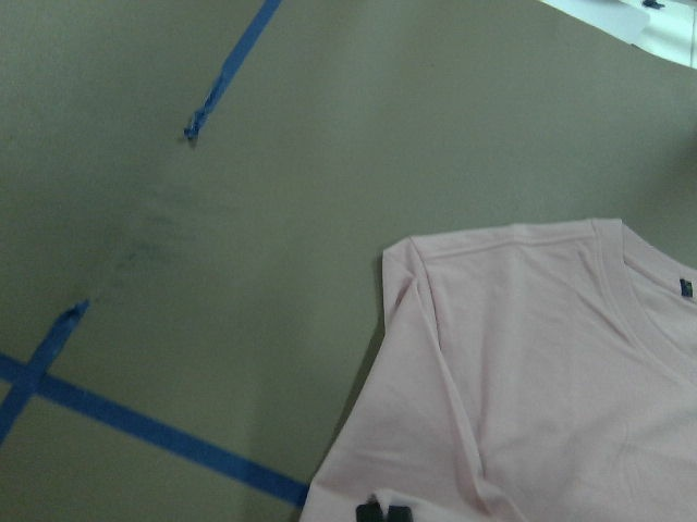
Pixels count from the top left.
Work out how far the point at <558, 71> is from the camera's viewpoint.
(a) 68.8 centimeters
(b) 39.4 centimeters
b
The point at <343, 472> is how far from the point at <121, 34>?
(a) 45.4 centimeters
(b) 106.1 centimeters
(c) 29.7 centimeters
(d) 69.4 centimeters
c
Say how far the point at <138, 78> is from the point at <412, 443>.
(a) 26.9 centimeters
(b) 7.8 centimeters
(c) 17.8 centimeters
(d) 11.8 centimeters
a
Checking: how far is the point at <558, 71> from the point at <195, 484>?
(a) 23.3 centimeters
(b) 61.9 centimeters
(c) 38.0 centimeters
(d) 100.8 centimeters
c
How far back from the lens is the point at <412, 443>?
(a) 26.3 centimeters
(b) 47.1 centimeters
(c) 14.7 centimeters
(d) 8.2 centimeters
a
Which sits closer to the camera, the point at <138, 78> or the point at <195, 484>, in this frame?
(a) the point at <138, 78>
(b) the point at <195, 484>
b
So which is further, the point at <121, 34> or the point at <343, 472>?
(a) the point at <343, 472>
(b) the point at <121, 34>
b
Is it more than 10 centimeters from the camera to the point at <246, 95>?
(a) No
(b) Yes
b
